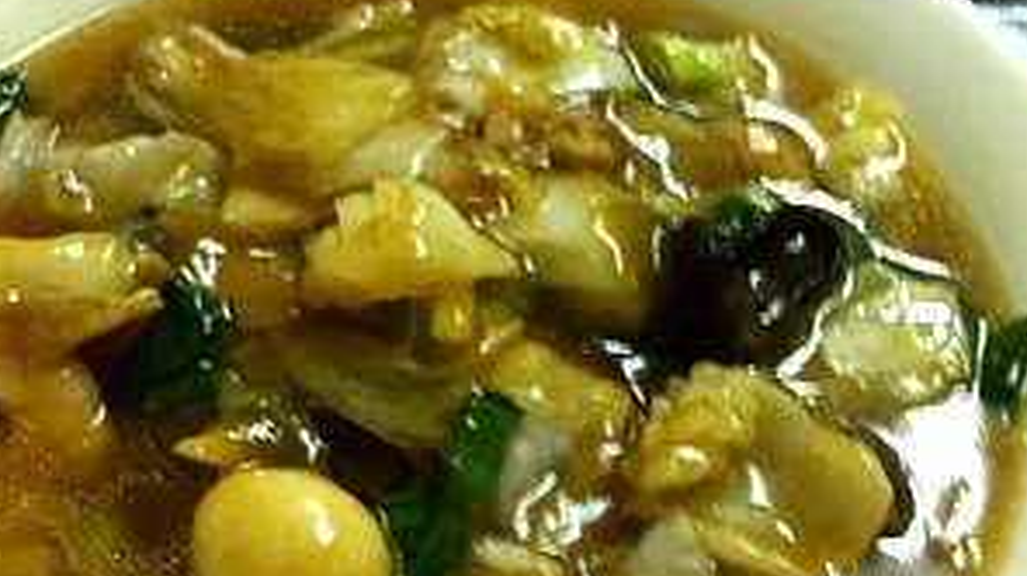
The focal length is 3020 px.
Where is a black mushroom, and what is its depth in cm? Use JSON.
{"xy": [751, 282], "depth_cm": 44.1}
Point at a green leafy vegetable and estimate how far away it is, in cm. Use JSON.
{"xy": [449, 501], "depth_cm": 41.7}
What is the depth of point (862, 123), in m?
0.463
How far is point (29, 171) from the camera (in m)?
0.460
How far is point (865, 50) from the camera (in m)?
0.469
